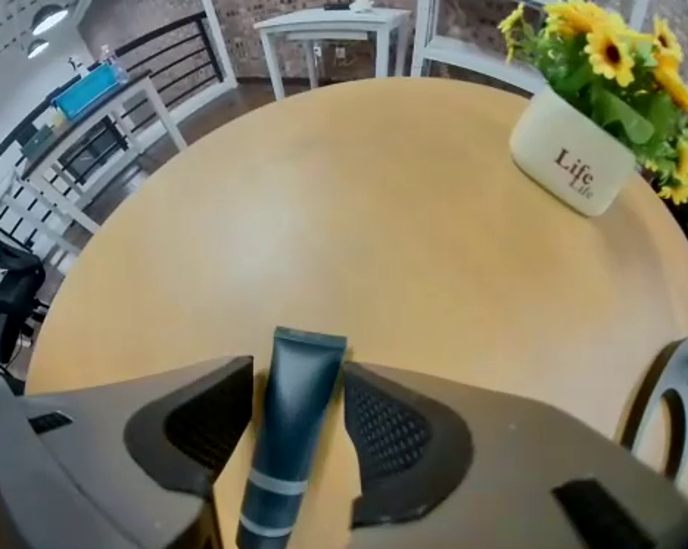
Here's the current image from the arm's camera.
The surface at 245,231 vs the surface at 326,384, which is nearer the lens?

the surface at 326,384

Estimate the real-world distance between the surface at 338,261 and the surface at 262,274. A rough figure will do.

0.05 m

From the viewpoint of this shot, is the surface at 262,274 under 0.3 m away? True or false?

true

Please estimate how far the surface at 470,328 lies from the surface at 245,231. A rough figure will do.

0.16 m

